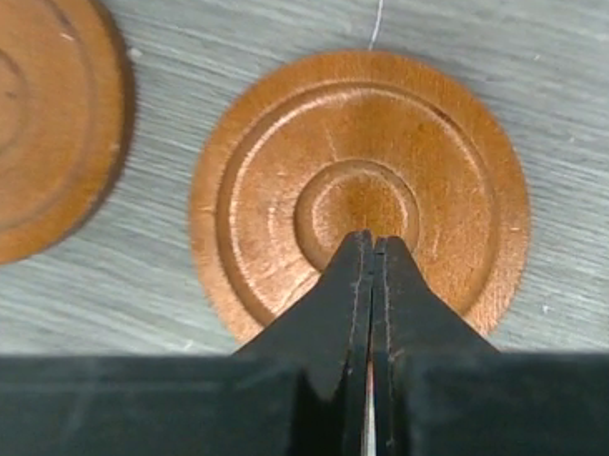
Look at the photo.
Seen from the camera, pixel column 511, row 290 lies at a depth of 203 mm.
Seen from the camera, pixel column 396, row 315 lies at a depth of 96 mm.
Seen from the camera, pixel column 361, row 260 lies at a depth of 124 mm.
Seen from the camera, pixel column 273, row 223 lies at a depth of 215 mm.
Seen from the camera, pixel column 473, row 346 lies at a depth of 81 mm.
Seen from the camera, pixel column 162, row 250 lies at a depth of 232 mm.
